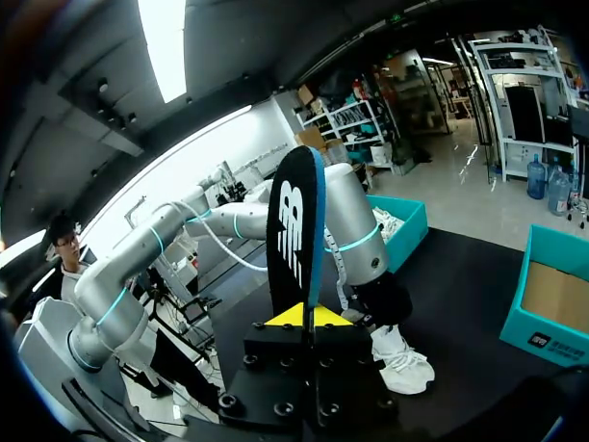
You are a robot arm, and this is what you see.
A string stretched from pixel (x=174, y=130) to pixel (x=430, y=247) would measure 5.04 meters.
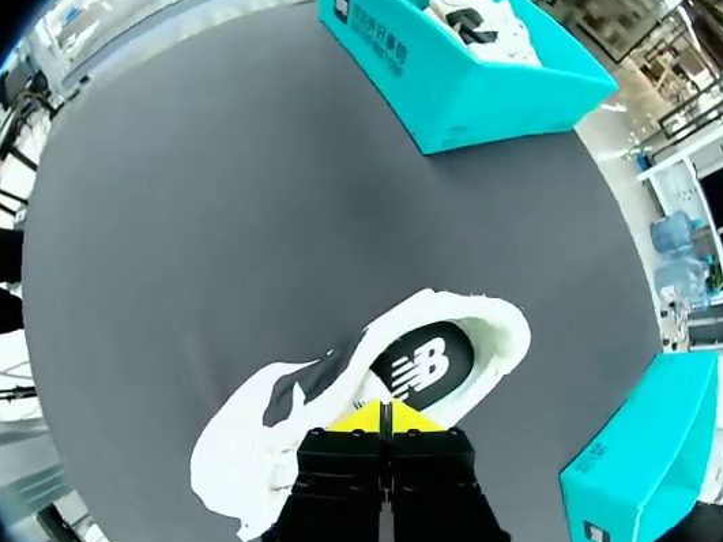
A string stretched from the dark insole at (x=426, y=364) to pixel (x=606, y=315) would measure 0.29 meters.
